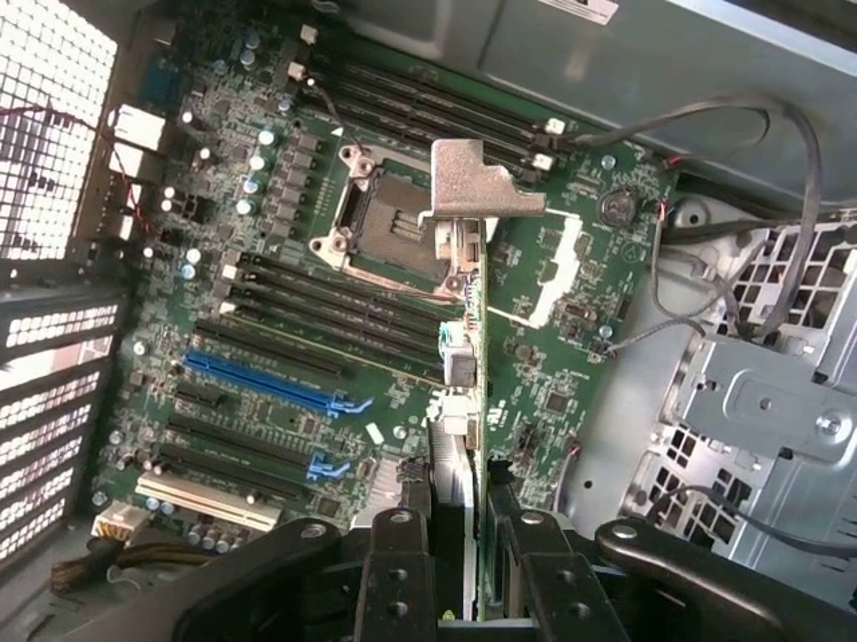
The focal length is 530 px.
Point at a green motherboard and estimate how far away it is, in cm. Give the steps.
Position in the image: (243, 288)
Edge pixels: (144, 240), (597, 391)
Size in pixels = sqrt((597 - 144)^2 + (391 - 240)^2) = 478 px
Actual size: about 28.6 cm
Distance = focal length * actual size / size in pixels = 530 * 28.6 / 478 = 31.7 cm
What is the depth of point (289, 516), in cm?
33.1
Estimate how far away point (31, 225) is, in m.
0.24
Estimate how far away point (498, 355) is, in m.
0.32
